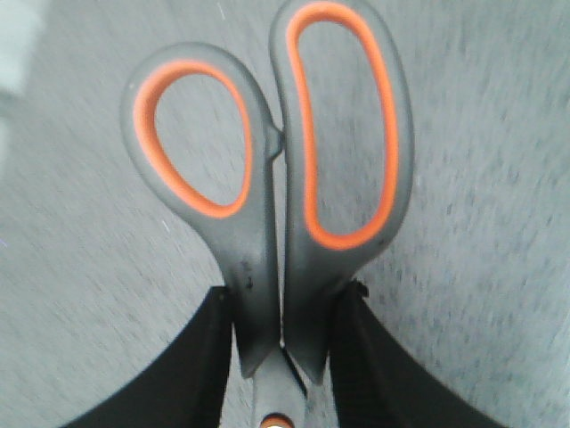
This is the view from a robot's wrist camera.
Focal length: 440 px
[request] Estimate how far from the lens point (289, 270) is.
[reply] ~4.2 in
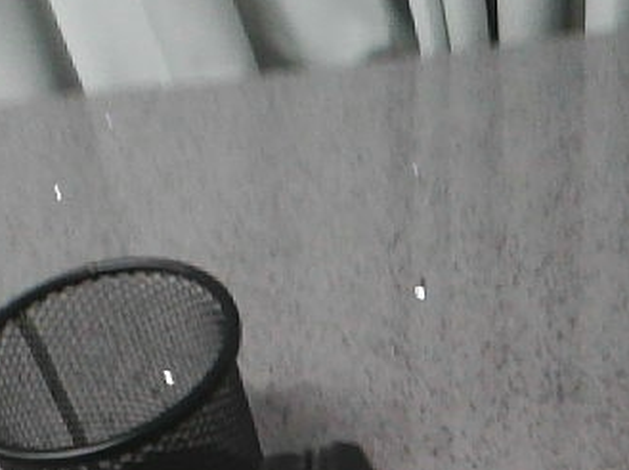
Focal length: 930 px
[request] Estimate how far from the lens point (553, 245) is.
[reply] ~17.6 in
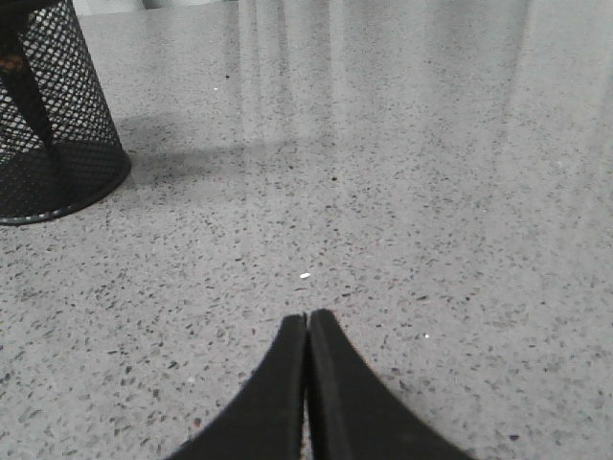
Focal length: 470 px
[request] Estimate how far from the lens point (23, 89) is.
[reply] ~8.4 in
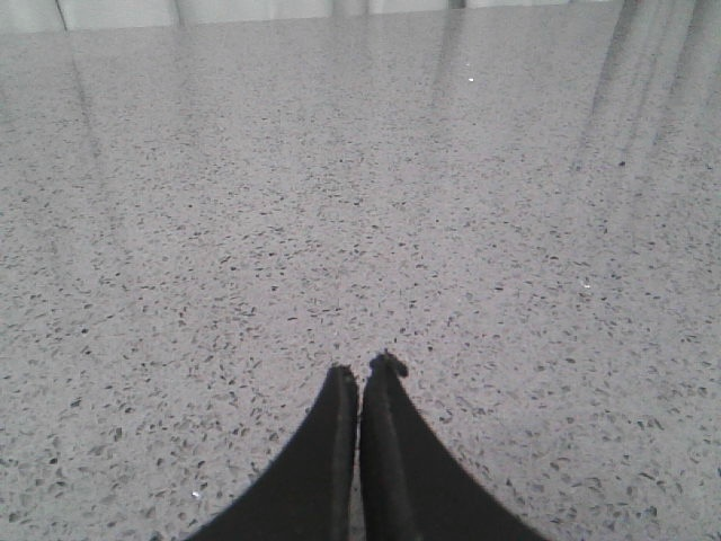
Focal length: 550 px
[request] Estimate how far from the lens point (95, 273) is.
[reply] ~8.7 in
